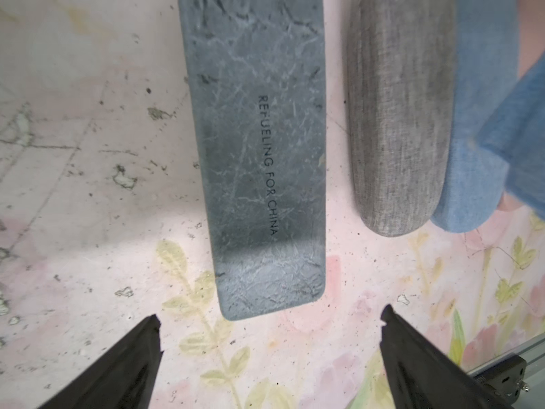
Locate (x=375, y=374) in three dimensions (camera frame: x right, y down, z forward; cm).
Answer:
(10.5, 16.0, 23.5)

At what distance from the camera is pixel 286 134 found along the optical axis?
0.11 m

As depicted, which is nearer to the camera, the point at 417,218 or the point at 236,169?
the point at 236,169

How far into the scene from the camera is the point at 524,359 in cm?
32.2

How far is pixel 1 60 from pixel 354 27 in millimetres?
172

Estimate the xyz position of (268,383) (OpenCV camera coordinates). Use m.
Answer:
(-0.004, 0.138, 0.191)

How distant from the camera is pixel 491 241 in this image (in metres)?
0.25

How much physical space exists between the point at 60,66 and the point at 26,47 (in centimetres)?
1.3

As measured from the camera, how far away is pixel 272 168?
11.4 centimetres

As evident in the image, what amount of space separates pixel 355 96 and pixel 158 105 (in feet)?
0.37

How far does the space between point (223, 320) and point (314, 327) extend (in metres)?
0.08

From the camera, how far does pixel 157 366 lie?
0.09 metres

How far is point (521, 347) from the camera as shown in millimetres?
327

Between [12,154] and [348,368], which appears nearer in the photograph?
[12,154]

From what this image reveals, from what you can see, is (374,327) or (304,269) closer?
(304,269)

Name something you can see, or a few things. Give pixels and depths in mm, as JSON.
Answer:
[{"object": "grey woven oval case", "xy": [399, 141], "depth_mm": 134}, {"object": "slate textured flat case", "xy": [260, 158], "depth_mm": 111}]

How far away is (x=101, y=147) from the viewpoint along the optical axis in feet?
0.39

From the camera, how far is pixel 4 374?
127mm
